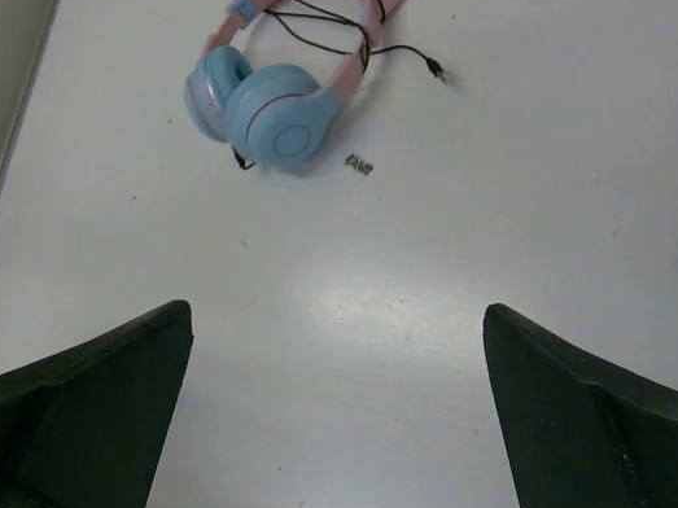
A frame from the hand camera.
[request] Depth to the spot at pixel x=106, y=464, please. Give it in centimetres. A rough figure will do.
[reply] 10 cm, roughly.
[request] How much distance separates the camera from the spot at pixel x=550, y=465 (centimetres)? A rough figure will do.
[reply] Its depth is about 10 cm.
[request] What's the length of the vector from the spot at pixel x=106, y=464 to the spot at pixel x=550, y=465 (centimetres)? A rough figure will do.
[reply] It comes to 9 cm.
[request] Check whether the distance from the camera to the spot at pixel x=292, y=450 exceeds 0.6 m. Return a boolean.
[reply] False
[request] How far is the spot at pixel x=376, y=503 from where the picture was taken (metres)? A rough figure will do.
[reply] Around 0.36 m.
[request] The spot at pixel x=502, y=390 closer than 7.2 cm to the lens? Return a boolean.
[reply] False
